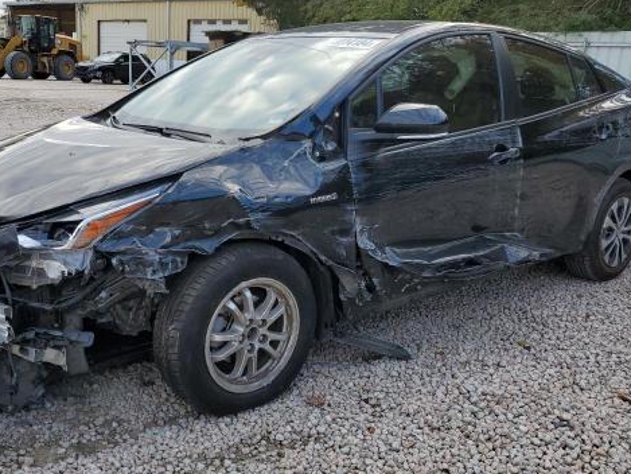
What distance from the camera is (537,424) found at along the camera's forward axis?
313 centimetres

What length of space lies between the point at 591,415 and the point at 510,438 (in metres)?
0.48

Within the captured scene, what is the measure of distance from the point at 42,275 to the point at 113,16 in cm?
4250

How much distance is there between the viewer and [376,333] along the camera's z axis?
156 inches

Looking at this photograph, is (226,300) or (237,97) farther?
(237,97)

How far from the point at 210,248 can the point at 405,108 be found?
1.20 m

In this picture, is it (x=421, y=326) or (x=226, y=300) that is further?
(x=421, y=326)

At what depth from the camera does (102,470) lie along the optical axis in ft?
8.51

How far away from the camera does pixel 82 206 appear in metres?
2.61

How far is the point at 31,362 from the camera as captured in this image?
2.65 metres

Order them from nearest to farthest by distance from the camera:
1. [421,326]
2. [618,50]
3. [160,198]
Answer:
[160,198]
[421,326]
[618,50]

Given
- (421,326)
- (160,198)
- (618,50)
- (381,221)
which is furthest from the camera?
(618,50)

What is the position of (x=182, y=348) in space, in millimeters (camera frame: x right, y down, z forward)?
(-534, 445, 2726)

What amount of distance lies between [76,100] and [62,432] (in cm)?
1676

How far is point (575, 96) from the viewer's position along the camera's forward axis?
4557 mm

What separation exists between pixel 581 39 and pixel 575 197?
1298cm

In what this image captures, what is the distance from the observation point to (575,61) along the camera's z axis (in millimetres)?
4679

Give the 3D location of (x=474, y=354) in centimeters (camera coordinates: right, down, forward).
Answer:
(86, 64, 379)

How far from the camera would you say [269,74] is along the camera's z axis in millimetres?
3622

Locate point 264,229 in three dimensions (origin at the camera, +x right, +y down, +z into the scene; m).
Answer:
(-0.22, -0.03, 2.90)

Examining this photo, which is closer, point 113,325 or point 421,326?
point 113,325

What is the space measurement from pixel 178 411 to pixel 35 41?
99.4 feet

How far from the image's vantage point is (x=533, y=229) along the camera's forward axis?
4209 millimetres
